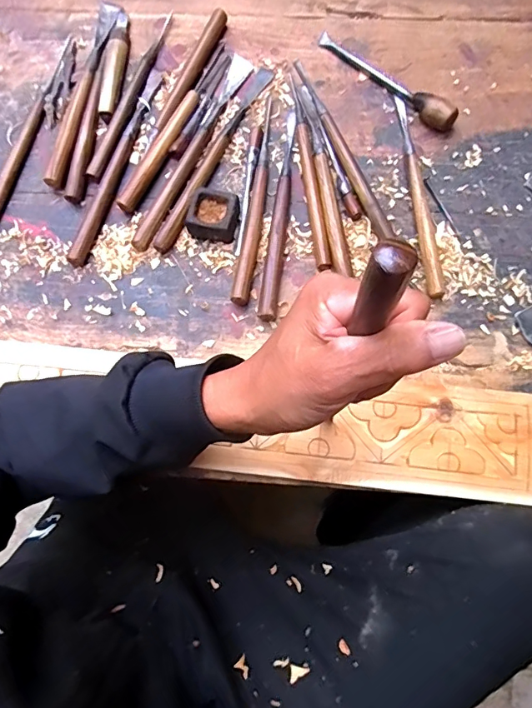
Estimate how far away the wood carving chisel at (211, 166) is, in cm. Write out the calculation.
Edge pixels: (266, 69), (158, 251)
Real span ≈ 23.2 cm
Apparent span = √((266 - 158)² + (251 - 69)²) = 212 px
Focal length ≈ 460 px
Distance = focal length · real span / apparent span = 460 · 23.2 / 212 = 50.3 cm
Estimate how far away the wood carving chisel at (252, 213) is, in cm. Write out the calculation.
Edge pixels: (271, 96), (234, 302)
Real span ≈ 22.3 cm
Apparent span = √((271 - 234)² + (302 - 96)²) = 209 px
Distance = focal length · real span / apparent span = 460 · 22.3 / 209 = 49.1 cm
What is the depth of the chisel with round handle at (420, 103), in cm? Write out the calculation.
Edge pixels: (318, 43), (456, 120)
Real span ≈ 17.8 cm
Apparent span = √((456 - 318)² + (120 - 43)²) = 158 px
Distance = focal length · real span / apparent span = 460 · 17.8 / 158 = 51.8 cm
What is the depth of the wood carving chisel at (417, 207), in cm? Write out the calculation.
Edge pixels: (403, 102), (438, 299)
Real span ≈ 21.2 cm
Apparent span = √((438 - 403)² + (299 - 102)²) = 200 px
Distance = focal length · real span / apparent span = 460 · 21.2 / 200 = 48.8 cm
